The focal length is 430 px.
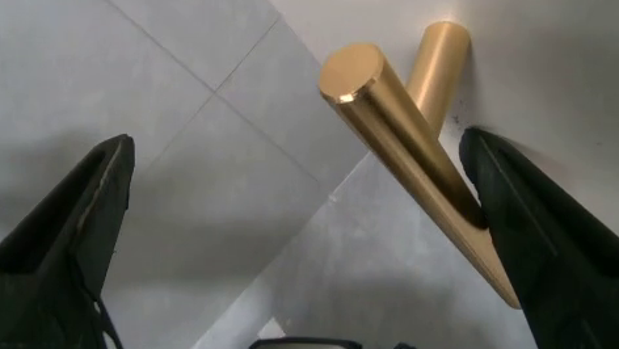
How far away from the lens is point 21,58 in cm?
47.5

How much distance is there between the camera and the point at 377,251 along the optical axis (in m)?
0.834

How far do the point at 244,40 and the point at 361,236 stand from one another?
450 millimetres

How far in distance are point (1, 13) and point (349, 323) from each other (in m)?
0.706

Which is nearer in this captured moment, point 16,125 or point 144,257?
point 16,125

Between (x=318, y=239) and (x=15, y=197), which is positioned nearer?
(x=15, y=197)

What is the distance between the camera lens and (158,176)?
26.21 inches

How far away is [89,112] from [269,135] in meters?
0.287

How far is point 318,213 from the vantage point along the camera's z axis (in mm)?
916

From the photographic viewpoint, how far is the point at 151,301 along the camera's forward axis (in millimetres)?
820

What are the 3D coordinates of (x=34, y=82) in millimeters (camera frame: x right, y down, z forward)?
(-336, -113, 496)

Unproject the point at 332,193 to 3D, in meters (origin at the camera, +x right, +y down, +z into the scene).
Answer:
(0.045, 0.038, 0.901)

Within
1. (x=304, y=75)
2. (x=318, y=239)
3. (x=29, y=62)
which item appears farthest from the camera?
(x=318, y=239)

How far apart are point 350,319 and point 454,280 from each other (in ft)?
0.643

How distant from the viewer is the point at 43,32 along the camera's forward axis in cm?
47.0

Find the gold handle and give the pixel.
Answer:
[412, 158]

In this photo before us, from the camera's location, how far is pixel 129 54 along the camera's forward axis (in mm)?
533

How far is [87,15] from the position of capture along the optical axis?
482mm
